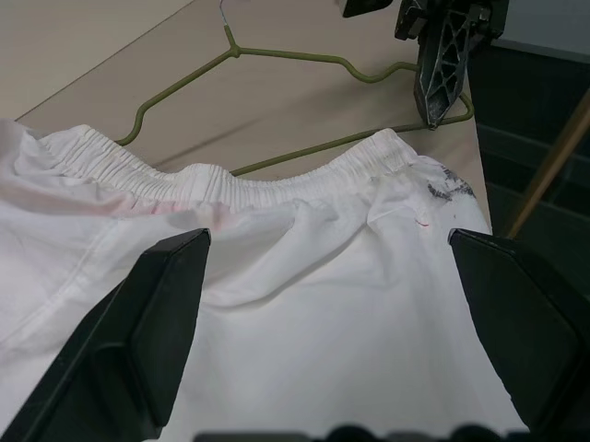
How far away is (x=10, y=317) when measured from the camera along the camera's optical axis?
6.57 inches

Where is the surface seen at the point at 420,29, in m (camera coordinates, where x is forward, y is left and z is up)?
(0.247, -0.086, 0.133)

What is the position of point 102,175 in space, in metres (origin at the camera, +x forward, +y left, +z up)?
(0.227, 0.122, 0.029)

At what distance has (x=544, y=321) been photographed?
66 mm

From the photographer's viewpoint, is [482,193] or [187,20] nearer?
[482,193]

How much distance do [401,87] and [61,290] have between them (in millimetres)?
316

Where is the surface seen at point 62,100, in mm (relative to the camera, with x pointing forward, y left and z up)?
(332, 216, 112)

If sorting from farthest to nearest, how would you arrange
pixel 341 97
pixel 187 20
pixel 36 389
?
1. pixel 187 20
2. pixel 341 97
3. pixel 36 389

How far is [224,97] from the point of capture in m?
0.332

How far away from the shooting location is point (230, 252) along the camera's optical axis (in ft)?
0.643

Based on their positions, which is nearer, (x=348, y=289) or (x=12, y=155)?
(x=348, y=289)

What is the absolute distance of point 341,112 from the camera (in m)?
0.313

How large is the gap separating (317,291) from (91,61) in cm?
37.6

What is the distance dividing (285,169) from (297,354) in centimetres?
13.8

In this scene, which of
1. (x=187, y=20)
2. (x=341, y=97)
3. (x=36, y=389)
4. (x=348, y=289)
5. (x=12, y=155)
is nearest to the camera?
(x=36, y=389)

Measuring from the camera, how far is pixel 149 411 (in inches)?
2.67

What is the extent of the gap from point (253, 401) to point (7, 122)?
249mm

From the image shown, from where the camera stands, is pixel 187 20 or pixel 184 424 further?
pixel 187 20

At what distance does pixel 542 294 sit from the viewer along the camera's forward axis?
67 mm

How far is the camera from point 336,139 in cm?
28.6

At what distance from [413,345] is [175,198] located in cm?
14.9

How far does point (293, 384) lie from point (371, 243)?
8.8cm

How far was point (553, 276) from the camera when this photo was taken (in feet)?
0.231
